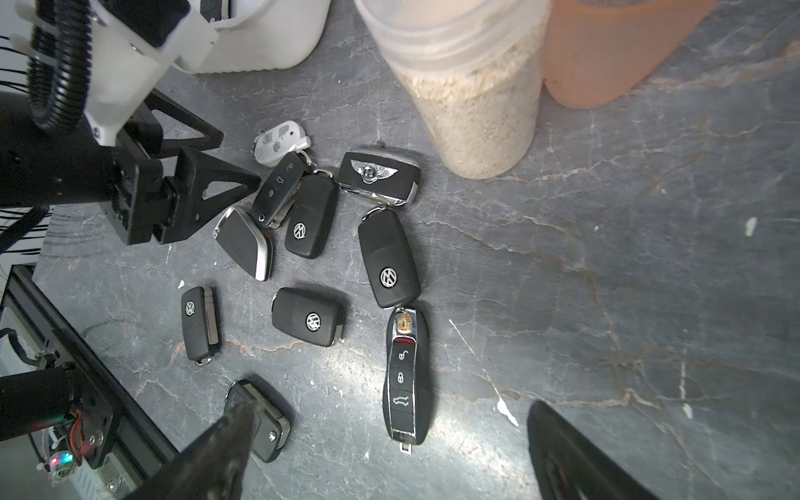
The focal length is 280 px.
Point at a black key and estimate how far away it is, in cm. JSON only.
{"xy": [318, 195], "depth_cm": 22.6}
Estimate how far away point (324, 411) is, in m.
0.22
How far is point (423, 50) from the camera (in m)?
0.09
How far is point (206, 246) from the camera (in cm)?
29.6
